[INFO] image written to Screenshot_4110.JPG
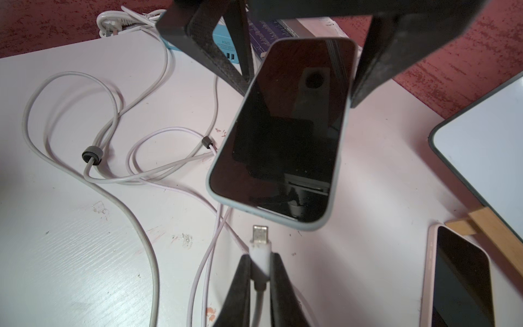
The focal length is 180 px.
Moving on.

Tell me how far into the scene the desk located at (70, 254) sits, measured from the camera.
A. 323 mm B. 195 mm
B.
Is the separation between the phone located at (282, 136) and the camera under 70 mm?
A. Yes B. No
B.
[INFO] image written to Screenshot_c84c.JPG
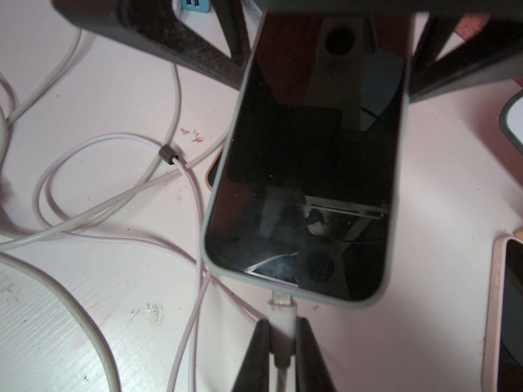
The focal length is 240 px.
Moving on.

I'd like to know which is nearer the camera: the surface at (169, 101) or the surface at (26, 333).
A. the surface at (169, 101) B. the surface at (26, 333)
B.
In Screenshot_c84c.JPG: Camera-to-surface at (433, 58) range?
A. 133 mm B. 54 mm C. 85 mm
C.
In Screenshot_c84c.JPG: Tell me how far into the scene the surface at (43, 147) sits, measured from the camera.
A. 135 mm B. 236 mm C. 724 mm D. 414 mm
B.
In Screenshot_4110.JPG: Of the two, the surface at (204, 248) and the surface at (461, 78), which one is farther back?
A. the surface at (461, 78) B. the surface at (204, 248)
A.
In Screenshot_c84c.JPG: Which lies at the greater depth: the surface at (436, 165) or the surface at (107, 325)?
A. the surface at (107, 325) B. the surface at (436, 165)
B.
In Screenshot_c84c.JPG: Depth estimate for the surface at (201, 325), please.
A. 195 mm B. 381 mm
A.
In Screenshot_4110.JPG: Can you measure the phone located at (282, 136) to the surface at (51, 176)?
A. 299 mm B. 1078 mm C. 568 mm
A.
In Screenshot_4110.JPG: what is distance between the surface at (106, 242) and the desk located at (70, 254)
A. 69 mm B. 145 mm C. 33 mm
C.
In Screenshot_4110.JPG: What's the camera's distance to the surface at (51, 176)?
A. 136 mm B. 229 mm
B.
